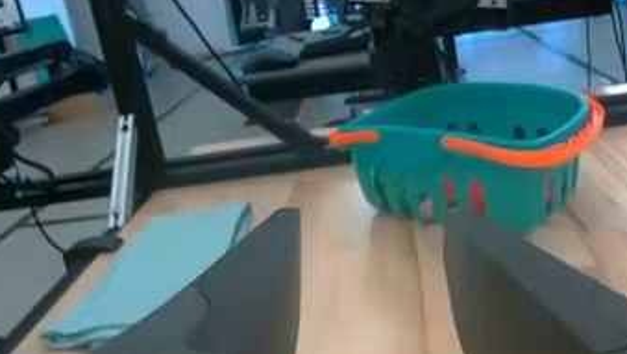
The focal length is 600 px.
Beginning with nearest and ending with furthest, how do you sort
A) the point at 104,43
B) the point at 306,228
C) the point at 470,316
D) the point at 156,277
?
1. the point at 470,316
2. the point at 156,277
3. the point at 306,228
4. the point at 104,43

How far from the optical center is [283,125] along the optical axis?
0.772 metres

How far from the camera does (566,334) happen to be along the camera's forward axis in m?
0.065

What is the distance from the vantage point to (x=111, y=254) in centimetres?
65.5

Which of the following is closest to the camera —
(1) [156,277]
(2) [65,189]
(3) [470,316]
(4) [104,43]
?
(3) [470,316]

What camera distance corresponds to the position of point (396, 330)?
43.4cm

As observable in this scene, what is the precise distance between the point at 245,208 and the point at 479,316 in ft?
1.922

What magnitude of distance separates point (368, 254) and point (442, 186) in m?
0.090

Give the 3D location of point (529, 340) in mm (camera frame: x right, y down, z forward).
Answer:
(26, 20, 74)

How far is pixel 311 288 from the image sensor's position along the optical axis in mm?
508

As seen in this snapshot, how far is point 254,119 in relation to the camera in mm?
768

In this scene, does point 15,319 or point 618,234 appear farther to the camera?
point 15,319

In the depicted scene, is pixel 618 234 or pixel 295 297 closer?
pixel 295 297

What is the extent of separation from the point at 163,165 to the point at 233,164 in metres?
0.097

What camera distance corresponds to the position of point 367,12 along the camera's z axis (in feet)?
1.878

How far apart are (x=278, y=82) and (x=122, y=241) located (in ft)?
1.774

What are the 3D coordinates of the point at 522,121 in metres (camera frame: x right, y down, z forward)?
(0.213, -0.057, 0.602)

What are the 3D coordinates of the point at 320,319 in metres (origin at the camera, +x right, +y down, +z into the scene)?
(0.006, 0.106, 0.464)

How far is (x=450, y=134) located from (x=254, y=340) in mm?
448

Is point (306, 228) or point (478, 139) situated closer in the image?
point (478, 139)

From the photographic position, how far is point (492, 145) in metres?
0.472

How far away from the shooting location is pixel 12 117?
866 mm

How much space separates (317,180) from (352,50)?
497mm
